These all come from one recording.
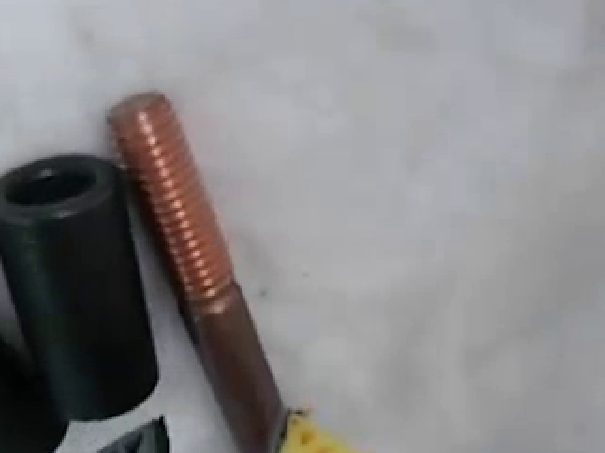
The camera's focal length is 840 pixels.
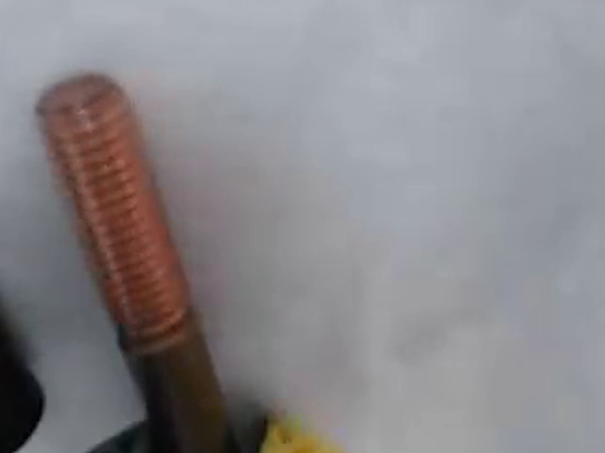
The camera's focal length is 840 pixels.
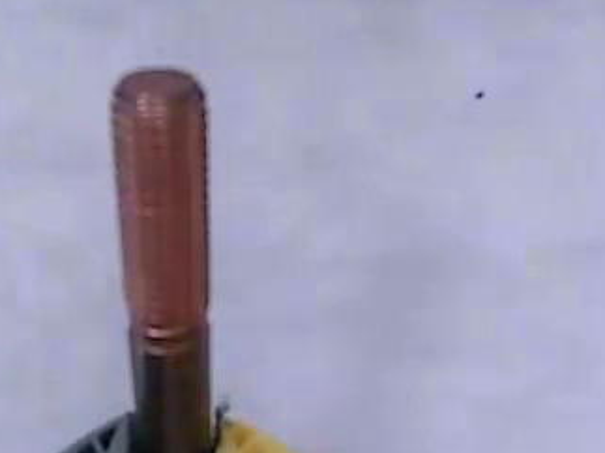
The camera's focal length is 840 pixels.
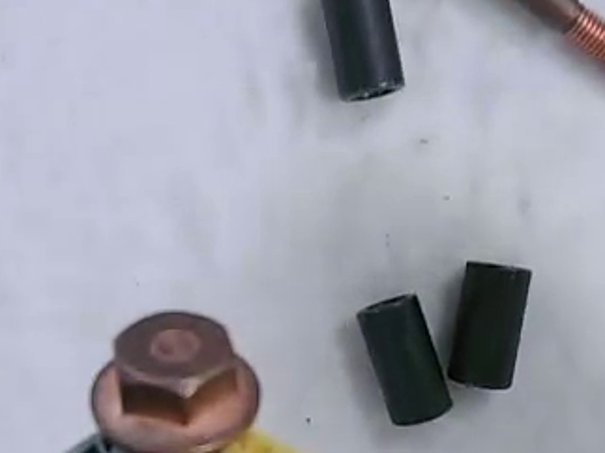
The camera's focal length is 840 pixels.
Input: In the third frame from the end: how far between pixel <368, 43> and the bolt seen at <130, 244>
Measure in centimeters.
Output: 3.4 cm.
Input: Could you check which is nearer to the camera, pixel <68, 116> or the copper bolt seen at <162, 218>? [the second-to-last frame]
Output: The copper bolt seen at <162, 218>.
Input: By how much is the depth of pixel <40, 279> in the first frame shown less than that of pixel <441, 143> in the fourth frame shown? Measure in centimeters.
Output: 13.9 cm.
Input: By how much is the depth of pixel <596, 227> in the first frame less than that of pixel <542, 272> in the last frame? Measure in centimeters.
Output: 11.9 cm.
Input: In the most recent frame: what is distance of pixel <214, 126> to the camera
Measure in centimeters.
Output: 24.8 cm.
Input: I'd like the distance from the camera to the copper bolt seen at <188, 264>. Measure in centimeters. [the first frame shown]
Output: 12.0 cm.
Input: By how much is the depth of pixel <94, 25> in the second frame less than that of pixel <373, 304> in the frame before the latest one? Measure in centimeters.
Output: 6.0 cm.
